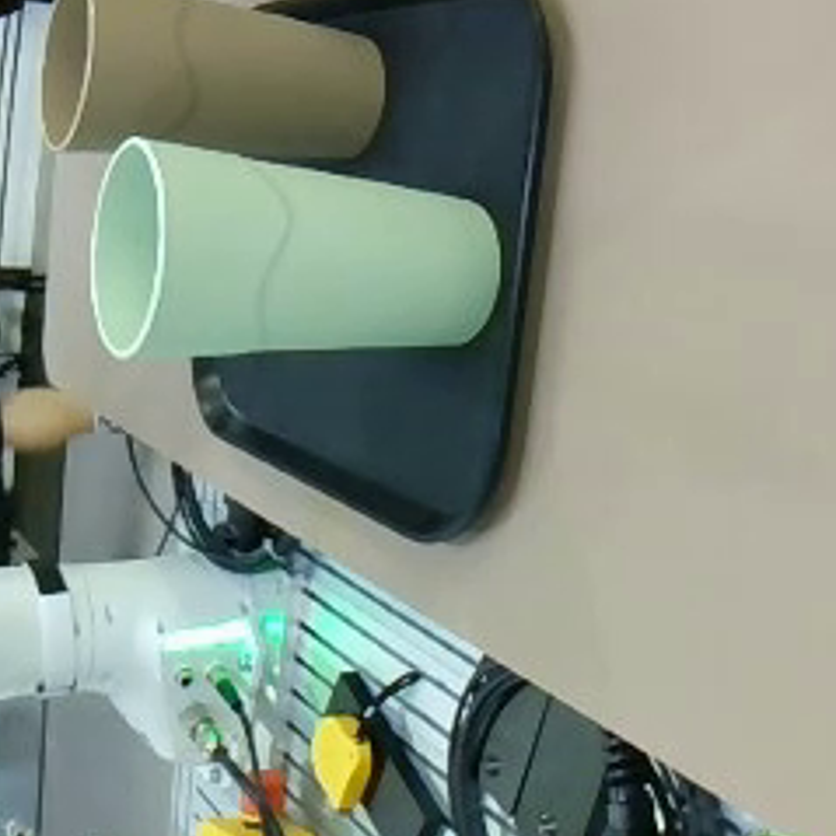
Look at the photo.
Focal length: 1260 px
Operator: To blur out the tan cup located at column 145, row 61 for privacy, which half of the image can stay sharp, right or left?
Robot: right
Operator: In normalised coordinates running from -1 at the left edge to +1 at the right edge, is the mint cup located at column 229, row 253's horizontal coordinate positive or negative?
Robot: negative
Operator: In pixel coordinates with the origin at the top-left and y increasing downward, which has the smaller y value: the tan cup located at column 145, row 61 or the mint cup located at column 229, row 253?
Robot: the tan cup
